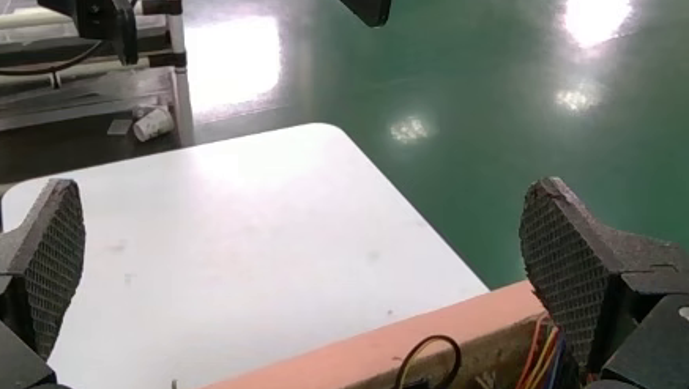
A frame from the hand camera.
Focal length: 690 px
Prompt: For this image, is the camera closer to the spot at pixel (172,33) or not, when compared with the spot at pixel (394,375)?
[a] No
[b] Yes
Response: a

Prompt: Quick one: the spot at pixel (207,292) or the spot at pixel (169,29), which is farther out from the camera?
[a] the spot at pixel (207,292)
[b] the spot at pixel (169,29)
Response: b

Prompt: Is the spot at pixel (29,172) at less than 3m from the camera?
[a] Yes
[b] No
Response: a

Prompt: Checking: how far is the spot at pixel (394,375) from the spot at pixel (169,29)?
[a] 1.003m
[b] 0.574m
Response: a

Prompt: Camera distance of the spot at pixel (464,331)?
[a] 1.110m
[b] 0.716m
[c] 0.298m
[d] 0.462m
Response: d

Prompt: Give the 3D distance separating the spot at pixel (207,292) and the spot at pixel (229,284).
[a] 0.014m
[b] 0.030m
Response: b

